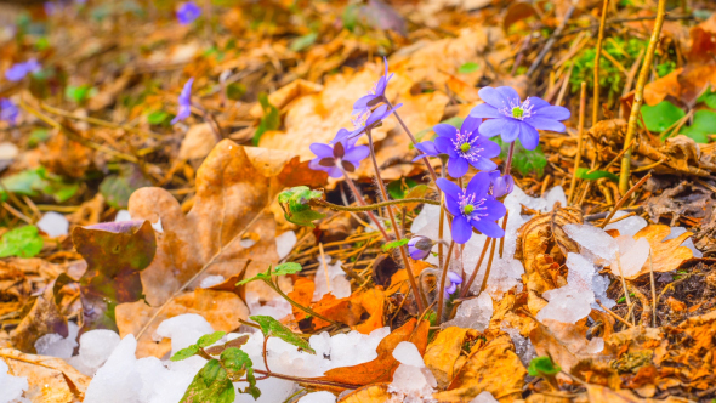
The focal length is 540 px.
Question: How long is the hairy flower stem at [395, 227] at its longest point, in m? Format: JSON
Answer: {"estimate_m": 0.056}

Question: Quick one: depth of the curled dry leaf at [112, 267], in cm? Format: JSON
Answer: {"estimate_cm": 19.7}

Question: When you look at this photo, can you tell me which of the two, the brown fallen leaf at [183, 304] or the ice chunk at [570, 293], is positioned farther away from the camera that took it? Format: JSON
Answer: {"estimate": "brown fallen leaf"}

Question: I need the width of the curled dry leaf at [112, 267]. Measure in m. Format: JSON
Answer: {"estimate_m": 0.025}

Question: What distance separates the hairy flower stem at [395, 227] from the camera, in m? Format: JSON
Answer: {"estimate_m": 0.158}

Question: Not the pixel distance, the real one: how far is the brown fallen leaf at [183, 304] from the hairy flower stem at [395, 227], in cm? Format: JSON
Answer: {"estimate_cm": 8.6}

